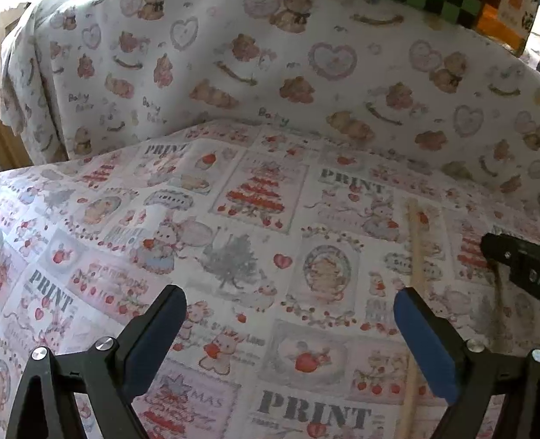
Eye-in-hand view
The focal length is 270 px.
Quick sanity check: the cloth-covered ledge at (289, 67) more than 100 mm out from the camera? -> yep
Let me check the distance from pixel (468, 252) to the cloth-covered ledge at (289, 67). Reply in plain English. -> Measured in 3D, the distance from pixel (468, 252) to the cloth-covered ledge at (289, 67) is 20.5 cm.
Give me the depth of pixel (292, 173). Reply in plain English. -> From the viewpoint of this photo, pixel (292, 173) is 20.2 cm away.
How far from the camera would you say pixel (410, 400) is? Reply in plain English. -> The depth of pixel (410, 400) is 9.9 cm.
